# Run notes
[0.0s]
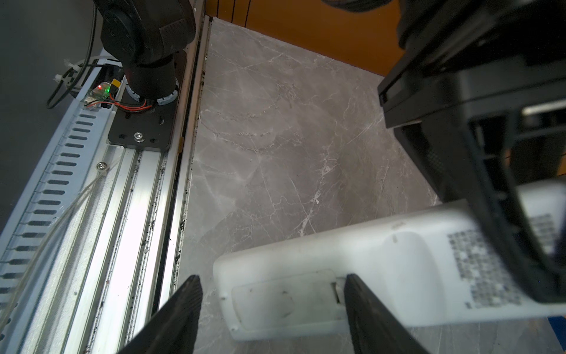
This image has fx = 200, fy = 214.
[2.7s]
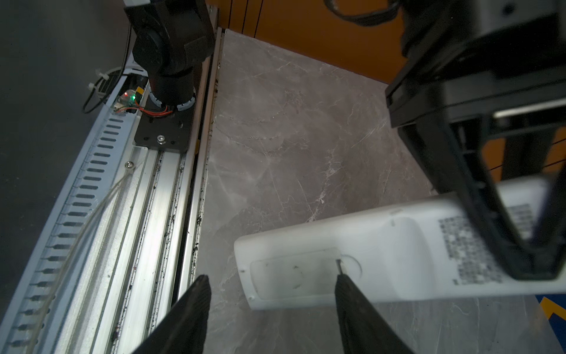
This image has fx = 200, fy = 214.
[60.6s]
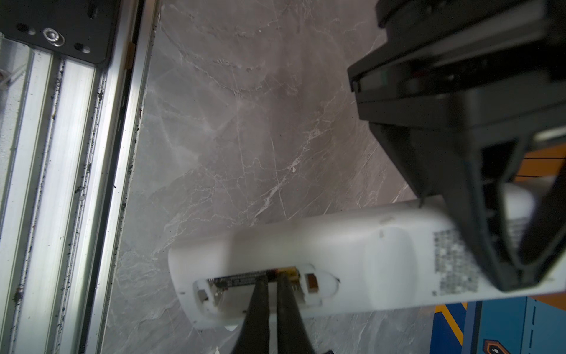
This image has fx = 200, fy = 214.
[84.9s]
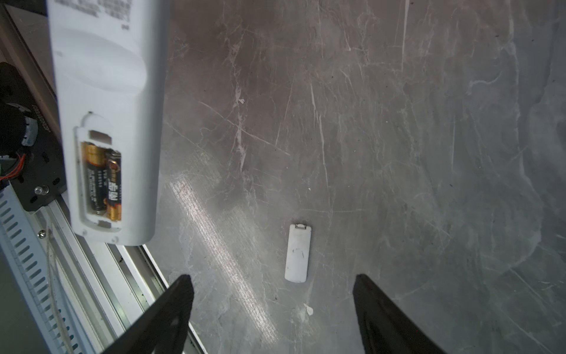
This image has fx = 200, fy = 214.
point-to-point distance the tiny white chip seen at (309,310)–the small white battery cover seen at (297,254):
61 mm
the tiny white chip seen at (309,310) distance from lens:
225 mm
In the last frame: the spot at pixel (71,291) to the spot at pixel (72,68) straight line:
281 mm
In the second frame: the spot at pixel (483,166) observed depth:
78 mm
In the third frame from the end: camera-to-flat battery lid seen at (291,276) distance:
122 mm
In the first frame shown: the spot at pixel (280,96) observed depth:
409 mm
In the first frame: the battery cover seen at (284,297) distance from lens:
103 mm
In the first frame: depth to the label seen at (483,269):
81 mm
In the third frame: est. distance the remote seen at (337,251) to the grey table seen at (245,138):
201 mm
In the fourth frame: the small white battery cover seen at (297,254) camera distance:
226 mm
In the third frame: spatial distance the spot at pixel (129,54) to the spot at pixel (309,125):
233 mm
